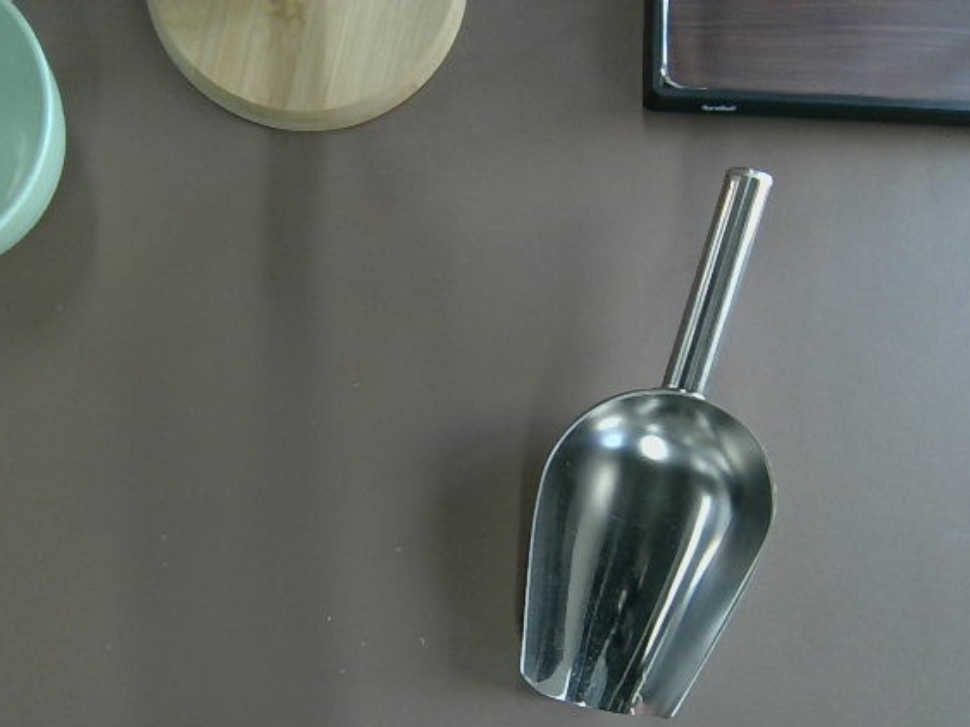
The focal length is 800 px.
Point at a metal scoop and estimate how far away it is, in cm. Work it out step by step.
Pixel: (653, 515)
Edges: (579, 420), (763, 457)
Size in pixels = √((763 − 579)² + (457 − 420)²) = 188 px
Actual size ≈ 7.8 cm
Depth = focal length × actual size / size in pixels = 800 × 7.8 / 188 = 33.2 cm
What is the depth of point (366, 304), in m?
0.37
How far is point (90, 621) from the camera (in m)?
0.36
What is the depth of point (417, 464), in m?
0.37
